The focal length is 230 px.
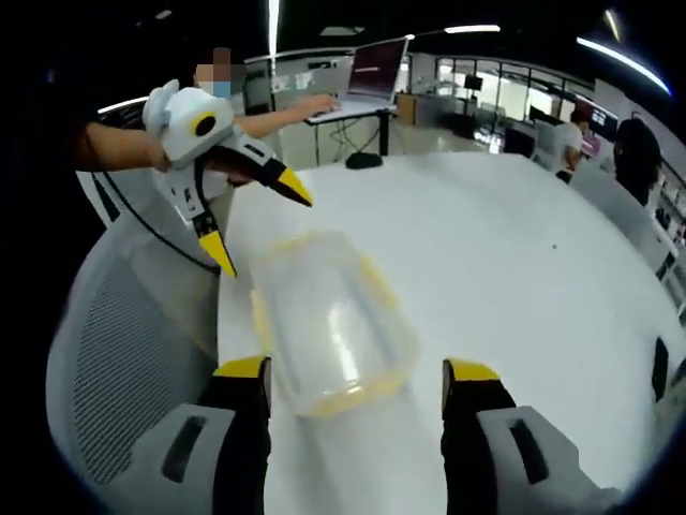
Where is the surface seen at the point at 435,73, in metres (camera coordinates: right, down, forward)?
(1.948, -4.346, 3.659)

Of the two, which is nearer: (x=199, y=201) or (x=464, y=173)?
(x=199, y=201)

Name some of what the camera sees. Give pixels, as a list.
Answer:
- chair (117, 353)

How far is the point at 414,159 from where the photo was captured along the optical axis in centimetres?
60.9

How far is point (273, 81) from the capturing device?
392.3 centimetres

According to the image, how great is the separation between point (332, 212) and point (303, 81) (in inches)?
224.43

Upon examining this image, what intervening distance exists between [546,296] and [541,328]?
0.063 metres

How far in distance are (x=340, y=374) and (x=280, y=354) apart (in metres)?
0.068

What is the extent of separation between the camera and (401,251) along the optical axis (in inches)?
12.67

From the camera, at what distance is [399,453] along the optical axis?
0.143m

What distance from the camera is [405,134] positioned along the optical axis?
352.1 cm

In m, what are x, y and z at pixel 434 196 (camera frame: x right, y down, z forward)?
(0.172, -0.133, 0.438)

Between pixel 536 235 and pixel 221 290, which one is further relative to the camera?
pixel 536 235

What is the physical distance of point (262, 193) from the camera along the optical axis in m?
0.486

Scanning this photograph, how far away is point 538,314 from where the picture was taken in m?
0.224

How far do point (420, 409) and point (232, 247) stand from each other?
36.2 centimetres

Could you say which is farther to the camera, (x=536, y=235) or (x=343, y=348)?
(x=536, y=235)

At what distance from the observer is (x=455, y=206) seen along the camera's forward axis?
1.343 ft
